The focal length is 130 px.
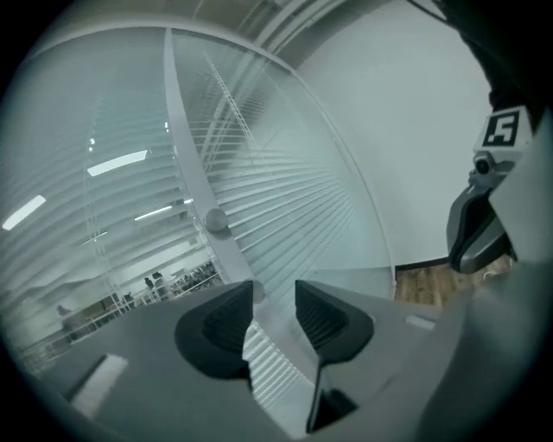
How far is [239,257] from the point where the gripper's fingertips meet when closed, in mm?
86

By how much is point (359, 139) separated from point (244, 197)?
105.2cm

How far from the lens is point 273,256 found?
0.765ft

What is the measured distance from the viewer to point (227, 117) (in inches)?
10.10

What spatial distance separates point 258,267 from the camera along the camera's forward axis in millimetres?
208

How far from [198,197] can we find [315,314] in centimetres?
18.0

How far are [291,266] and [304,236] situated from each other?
0.081 metres

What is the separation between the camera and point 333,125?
82.1 centimetres

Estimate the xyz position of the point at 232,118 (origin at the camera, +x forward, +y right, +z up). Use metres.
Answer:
(0.265, -0.107, 0.250)

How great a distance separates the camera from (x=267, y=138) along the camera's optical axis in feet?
1.047

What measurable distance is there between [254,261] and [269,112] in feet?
1.481

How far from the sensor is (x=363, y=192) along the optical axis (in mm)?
763

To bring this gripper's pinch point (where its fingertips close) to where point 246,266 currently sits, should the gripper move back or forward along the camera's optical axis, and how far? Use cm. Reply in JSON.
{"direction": "forward", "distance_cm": 6.5}

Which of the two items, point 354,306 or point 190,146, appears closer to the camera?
point 354,306

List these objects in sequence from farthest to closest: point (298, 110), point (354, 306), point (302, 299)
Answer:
point (298, 110)
point (302, 299)
point (354, 306)

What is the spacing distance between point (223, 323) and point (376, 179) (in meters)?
1.111

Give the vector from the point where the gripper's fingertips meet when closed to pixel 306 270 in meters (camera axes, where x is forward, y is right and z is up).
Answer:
(0.166, 0.059, -0.060)

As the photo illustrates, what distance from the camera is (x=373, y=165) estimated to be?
0.783 metres

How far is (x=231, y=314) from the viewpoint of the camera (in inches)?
2.71

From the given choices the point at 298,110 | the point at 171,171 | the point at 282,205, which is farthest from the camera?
the point at 298,110

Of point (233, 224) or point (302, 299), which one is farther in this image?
point (233, 224)

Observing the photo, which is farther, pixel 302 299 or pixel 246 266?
pixel 246 266

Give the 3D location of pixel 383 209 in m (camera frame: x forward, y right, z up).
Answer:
(0.795, 0.780, 0.077)

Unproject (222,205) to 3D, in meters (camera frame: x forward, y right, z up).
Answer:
(0.198, -0.085, 0.022)

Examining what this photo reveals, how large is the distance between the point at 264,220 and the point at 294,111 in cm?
53.9

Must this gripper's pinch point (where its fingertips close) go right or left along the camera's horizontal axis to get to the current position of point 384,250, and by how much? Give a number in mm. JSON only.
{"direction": "right", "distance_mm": 759}

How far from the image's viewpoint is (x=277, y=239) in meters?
0.251
